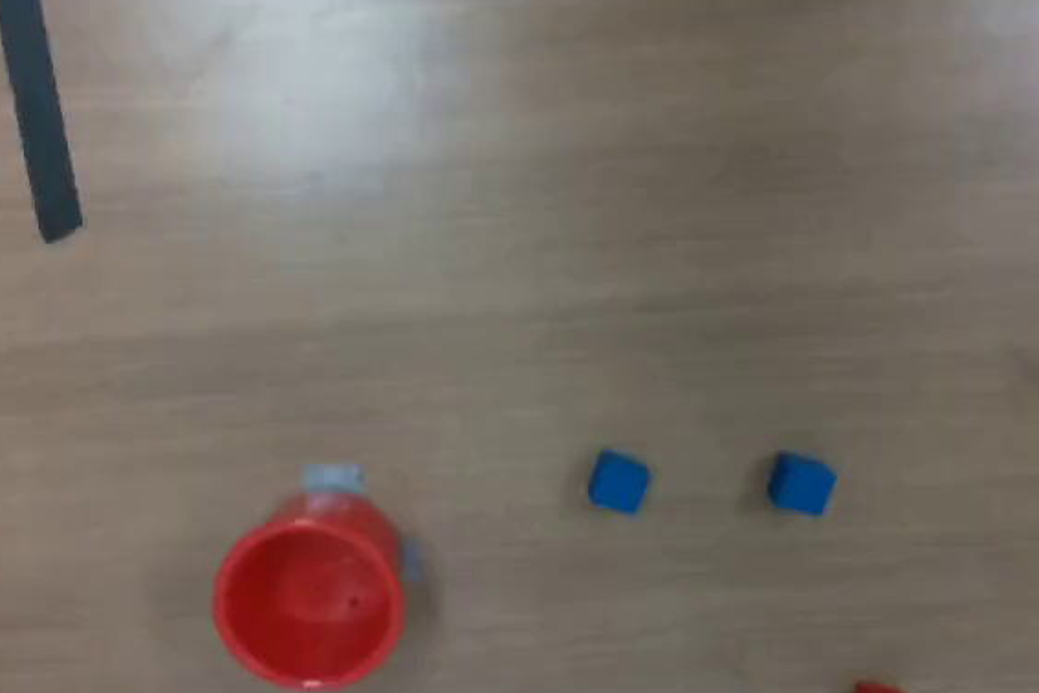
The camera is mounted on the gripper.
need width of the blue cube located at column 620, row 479 3.0 cm
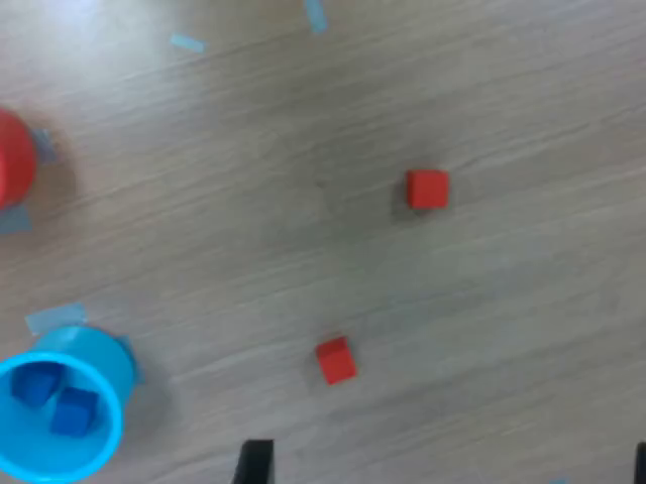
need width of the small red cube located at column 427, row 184 2.9 cm
